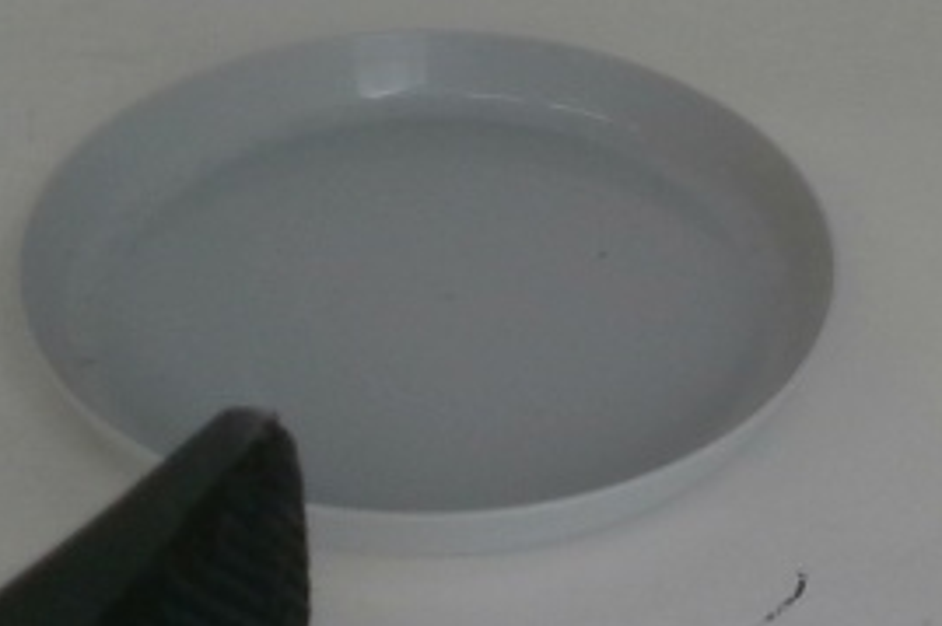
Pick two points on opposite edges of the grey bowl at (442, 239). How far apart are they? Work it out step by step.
Real span ≈ 18.5 cm
Edges: (26, 292), (828, 292)
Span in pixels = 828 − 26 = 802 px
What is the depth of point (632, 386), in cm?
36.5
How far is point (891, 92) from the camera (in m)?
0.494
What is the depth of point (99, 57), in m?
0.470
